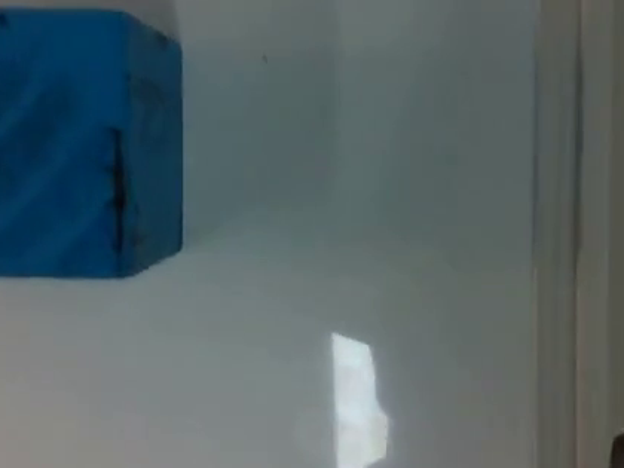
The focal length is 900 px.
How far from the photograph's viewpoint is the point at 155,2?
216 mm

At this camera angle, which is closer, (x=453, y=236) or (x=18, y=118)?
(x=18, y=118)

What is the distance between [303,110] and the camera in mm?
215

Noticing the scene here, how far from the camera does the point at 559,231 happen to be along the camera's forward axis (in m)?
0.213

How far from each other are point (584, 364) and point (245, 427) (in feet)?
0.271

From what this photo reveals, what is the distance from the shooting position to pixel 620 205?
8.42 inches

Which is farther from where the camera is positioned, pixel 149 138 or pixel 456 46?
pixel 456 46

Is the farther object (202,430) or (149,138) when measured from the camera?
(202,430)

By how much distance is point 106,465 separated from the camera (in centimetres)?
22.2

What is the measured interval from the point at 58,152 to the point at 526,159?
106mm

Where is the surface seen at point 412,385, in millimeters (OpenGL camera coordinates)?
(24, -36, -216)

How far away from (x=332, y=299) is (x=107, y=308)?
5.4 cm

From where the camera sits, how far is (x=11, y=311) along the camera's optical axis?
22.2 cm

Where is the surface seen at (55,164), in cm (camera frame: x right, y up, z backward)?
(-4.7, 1.3, -16.8)

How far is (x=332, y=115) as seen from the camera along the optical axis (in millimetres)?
214

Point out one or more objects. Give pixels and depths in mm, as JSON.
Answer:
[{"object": "blue cube", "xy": [12, 138], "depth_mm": 168}]

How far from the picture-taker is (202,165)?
0.217 m
